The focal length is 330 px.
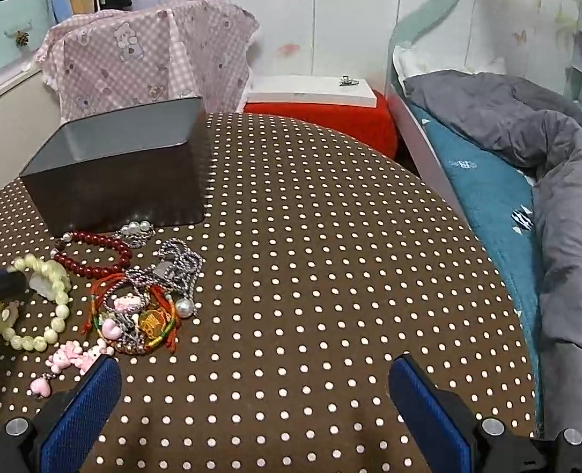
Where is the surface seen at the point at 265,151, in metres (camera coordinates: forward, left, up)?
(0.313, 0.024, 0.082)

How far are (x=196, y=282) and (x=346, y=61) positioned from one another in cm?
156.3

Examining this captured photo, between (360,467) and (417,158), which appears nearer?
(360,467)

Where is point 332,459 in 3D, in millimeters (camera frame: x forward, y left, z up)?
(126, -22, -101)

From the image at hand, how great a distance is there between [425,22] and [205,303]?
1.640 meters

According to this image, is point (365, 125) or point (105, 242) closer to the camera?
point (105, 242)

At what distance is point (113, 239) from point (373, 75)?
5.233 feet

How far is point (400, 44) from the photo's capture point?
1324 mm

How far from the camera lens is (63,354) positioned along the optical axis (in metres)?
0.151

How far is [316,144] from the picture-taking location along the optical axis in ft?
1.058

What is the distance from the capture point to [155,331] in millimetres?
167

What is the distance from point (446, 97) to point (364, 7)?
0.609 metres

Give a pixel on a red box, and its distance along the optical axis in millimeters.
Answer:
(319,114), 1311 millimeters

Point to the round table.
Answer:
[309,291]

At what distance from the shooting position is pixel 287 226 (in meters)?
0.240

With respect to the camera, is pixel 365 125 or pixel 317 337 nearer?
pixel 317 337

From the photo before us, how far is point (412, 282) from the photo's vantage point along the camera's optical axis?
0.205m

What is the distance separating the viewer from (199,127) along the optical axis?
23.9 cm

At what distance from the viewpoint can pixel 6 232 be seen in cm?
23.6
